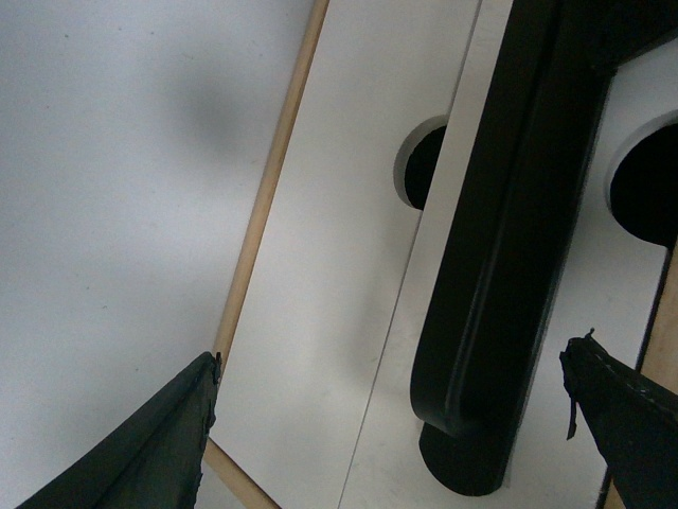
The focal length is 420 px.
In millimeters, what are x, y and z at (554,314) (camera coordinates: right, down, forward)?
(61, 16, 119)

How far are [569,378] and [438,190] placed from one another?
0.249 feet

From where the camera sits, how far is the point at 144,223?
0.22 meters

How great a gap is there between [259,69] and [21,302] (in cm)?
17.1

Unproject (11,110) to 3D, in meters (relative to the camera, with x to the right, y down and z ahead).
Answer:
(-0.136, -0.062, 0.174)

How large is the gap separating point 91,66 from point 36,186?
0.06 m

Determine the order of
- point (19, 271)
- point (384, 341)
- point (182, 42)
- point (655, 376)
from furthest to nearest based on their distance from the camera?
point (182, 42)
point (19, 271)
point (384, 341)
point (655, 376)

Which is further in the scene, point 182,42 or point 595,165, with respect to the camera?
point 182,42

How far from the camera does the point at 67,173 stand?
19.1cm

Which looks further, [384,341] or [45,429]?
[45,429]

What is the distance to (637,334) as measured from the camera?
0.353ft

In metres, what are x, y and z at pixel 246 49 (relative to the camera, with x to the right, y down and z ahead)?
(-0.053, -0.119, 0.238)

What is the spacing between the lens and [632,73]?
117 millimetres

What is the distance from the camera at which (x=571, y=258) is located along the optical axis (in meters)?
0.12

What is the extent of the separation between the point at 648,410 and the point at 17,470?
0.811ft

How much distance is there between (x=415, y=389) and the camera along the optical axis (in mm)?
111

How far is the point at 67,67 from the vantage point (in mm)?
185

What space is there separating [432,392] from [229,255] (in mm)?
175

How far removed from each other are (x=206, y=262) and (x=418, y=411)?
169 millimetres

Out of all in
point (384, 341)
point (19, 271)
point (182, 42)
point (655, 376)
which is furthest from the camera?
point (182, 42)

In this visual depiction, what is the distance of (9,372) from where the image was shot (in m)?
0.19

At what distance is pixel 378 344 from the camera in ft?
0.53

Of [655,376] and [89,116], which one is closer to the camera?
[655,376]
